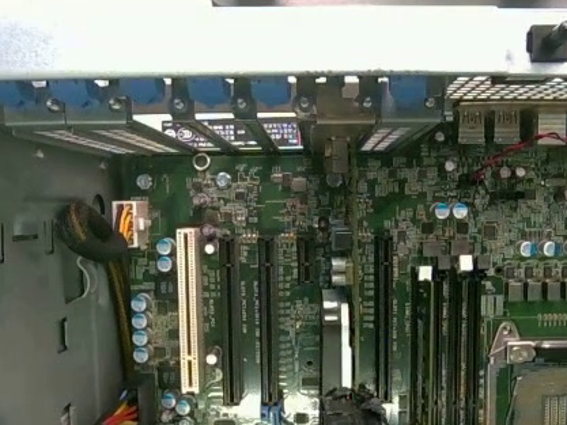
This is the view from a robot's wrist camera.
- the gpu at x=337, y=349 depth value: 0.214 meters
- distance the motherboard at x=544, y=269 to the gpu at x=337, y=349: 0.136 meters
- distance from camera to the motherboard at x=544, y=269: 0.276 meters
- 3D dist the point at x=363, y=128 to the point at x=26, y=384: 0.158 meters
